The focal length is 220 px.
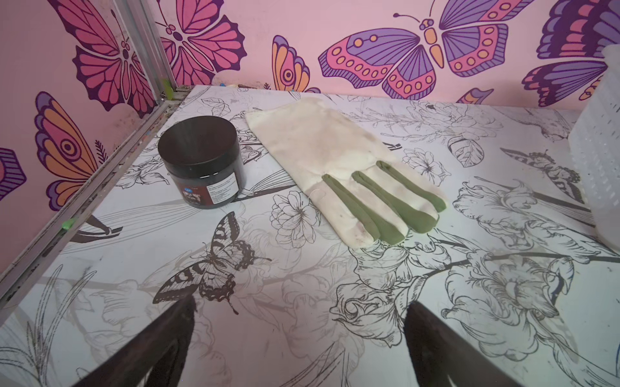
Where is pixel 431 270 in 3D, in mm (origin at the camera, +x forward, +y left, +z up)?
(190, -115, -66)

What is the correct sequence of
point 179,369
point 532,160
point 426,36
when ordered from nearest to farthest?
1. point 179,369
2. point 532,160
3. point 426,36

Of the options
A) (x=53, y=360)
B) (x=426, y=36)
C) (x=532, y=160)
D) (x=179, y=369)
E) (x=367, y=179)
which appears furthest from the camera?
(x=426, y=36)

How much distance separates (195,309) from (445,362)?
16.1 cm

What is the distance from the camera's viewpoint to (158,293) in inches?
6.69

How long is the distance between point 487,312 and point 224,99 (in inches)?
15.87

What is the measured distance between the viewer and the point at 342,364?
146 millimetres

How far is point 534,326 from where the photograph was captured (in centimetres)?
16.5

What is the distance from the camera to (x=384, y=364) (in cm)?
14.7

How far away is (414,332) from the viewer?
3.39 inches

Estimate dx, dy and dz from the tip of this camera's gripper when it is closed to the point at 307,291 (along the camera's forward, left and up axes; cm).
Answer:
(7.9, -0.6, -2.6)

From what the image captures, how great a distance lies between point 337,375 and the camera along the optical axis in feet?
0.468

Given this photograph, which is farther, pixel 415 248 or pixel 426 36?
pixel 426 36

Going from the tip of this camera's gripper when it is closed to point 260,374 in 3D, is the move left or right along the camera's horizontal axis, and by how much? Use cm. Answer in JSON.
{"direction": "left", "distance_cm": 2.5}

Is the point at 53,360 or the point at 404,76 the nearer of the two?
the point at 53,360

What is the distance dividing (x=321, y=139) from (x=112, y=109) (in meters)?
0.320

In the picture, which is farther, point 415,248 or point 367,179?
point 367,179

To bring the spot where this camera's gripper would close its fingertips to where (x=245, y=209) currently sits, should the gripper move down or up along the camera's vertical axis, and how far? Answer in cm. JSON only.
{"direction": "up", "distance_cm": 3.1}

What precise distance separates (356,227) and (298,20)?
327 millimetres

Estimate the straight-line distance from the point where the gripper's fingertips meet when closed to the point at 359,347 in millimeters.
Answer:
89

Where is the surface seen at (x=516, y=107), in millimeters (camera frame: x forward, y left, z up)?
(383, -382, 136)

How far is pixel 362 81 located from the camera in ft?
1.333

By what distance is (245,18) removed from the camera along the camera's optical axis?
0.352 m

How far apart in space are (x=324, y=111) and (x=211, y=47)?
0.234 m

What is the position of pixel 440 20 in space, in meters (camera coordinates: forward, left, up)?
(0.338, -0.220, 0.247)

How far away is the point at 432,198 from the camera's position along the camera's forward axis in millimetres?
226

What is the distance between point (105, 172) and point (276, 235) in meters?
0.261
